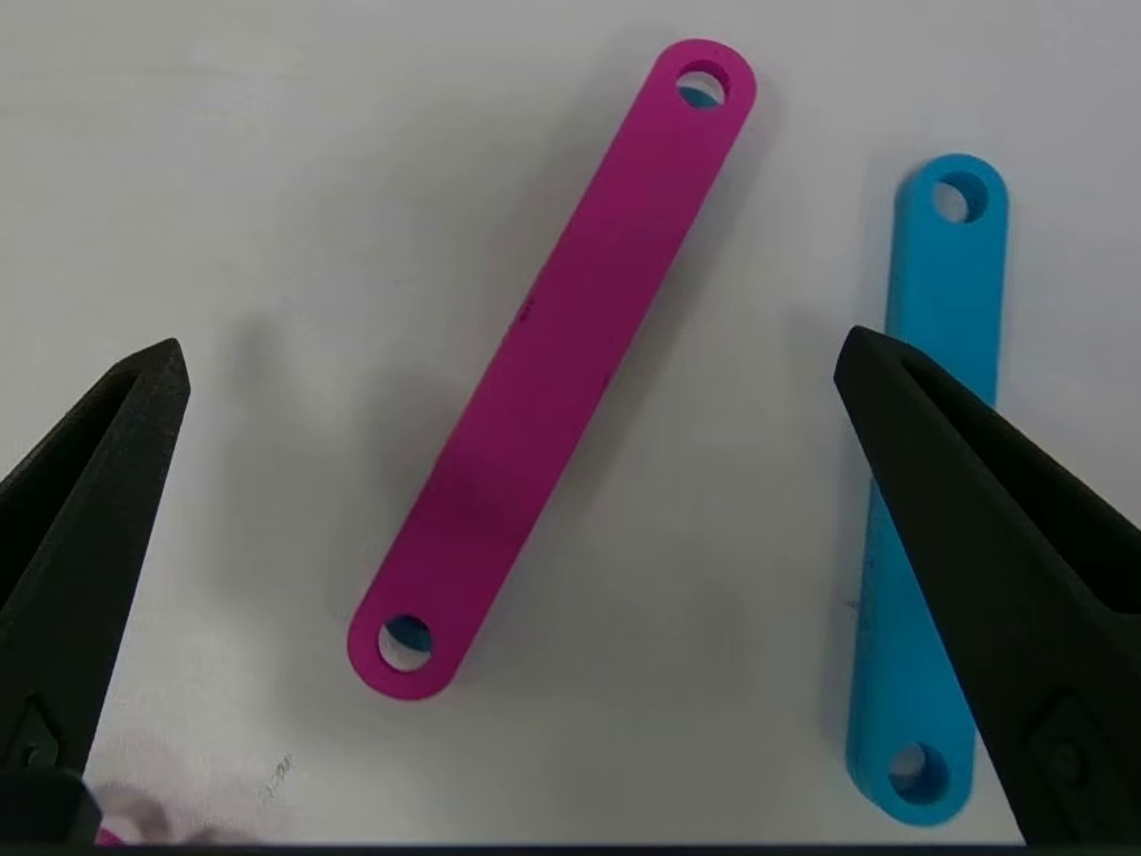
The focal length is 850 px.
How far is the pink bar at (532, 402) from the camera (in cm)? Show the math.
True size ≈ 12.9 cm
Opposite edges: (380, 690), (721, 46)
Size in the image = √((721 − 380)² + (690 − 46)²) = 729 px
Depth = focal length × true size / size in the image = 850 × 12.9 / 729 = 15.0 cm
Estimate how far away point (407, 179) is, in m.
0.164
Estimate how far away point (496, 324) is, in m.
0.160
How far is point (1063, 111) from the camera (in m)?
0.163
